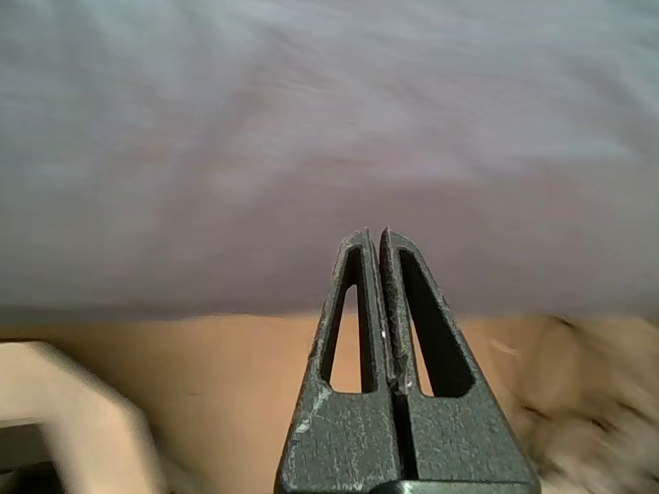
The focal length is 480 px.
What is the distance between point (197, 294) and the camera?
1.022ft

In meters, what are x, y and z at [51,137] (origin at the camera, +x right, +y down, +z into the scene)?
(-0.180, -0.071, 0.308)

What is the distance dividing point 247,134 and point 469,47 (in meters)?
0.19

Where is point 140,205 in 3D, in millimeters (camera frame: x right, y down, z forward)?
(-124, -27, 313)

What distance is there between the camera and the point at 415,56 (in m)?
0.37

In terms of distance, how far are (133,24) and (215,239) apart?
163 mm

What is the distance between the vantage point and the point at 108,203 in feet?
1.02

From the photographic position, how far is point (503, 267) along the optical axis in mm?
333

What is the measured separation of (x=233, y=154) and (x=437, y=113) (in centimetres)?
15.0

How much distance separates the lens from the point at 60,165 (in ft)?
1.01

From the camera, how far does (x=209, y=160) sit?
1.070ft

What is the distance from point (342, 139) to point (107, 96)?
163mm

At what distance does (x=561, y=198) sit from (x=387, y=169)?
123 mm

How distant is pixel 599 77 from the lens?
0.34 metres

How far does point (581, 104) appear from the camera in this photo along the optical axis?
33.8 cm

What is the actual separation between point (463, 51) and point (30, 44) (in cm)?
30.9

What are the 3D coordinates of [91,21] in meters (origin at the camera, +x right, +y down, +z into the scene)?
(-0.163, -0.154, 0.325)

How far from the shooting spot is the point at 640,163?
0.34 meters
